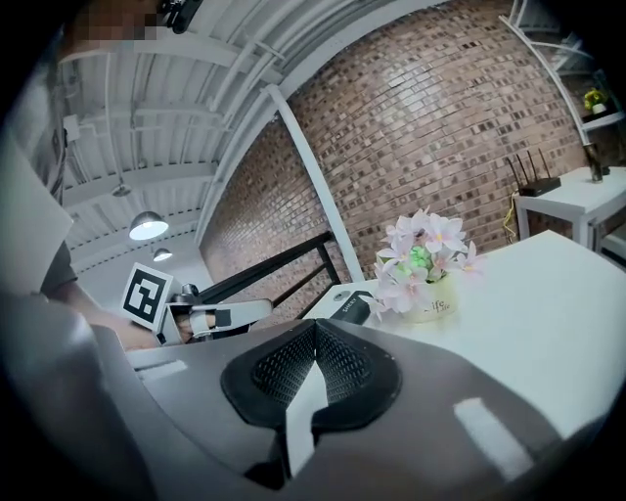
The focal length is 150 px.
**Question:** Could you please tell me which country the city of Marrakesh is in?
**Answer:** Marrakesh is in Morocco.

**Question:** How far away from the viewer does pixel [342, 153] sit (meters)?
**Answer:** Roughly 1.02 m

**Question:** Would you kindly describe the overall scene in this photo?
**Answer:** This is a wide, fisheye-style view of an indoor space with a patterned brick wall and a white ceiling with exposed beams and hanging lamps. A pot of pale pink flowers stands on a white table, with a dark gripper in the foreground. On the left, part of a person can be seen near a device bearing a black-and-white square marker.

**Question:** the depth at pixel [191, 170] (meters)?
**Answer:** Roughly 1.85 m

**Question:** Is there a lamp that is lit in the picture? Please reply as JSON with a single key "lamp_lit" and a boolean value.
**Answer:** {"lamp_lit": true}

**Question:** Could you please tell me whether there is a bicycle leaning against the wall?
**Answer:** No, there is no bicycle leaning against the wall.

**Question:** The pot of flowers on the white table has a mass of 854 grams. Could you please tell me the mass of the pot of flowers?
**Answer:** The pot of flowers has a mass of 854 grams.

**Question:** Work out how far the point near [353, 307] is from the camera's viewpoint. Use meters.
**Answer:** Roughly 0.31 m

